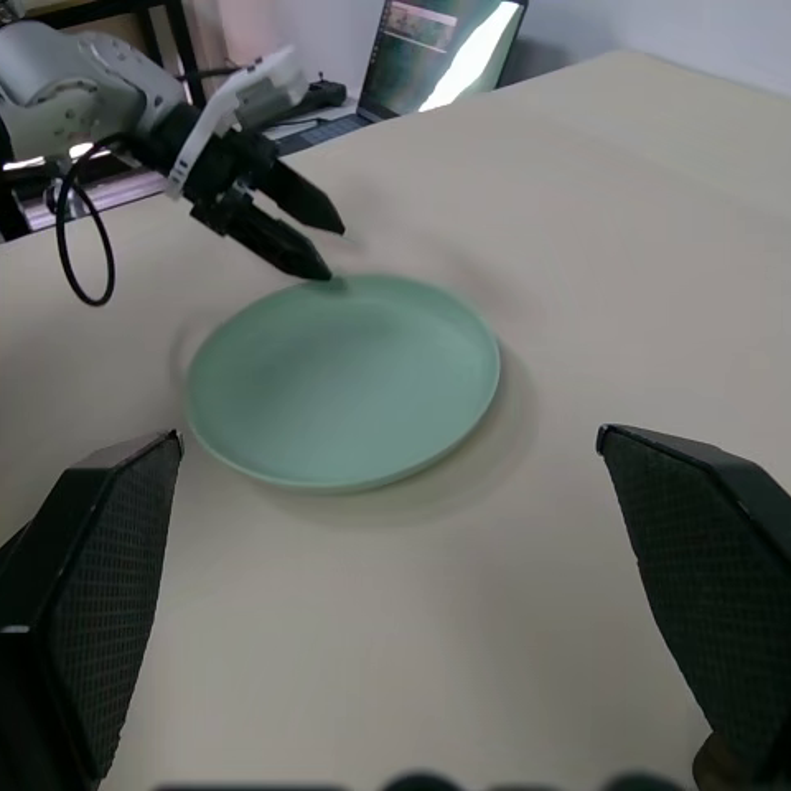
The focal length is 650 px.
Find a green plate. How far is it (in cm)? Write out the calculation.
Position in the image: (345, 379)
Opposite edges: (187, 382), (498, 382)
Span in pixels = 498 − 187 = 311 px
Actual span ≈ 18.3 cm
Distance from the camera = focal length × actual span ÷ span in pixels = 650 × 18.3 ÷ 311 = 38.2 cm
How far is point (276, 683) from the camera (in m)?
0.274
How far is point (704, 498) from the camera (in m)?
0.077
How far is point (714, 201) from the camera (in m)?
0.489
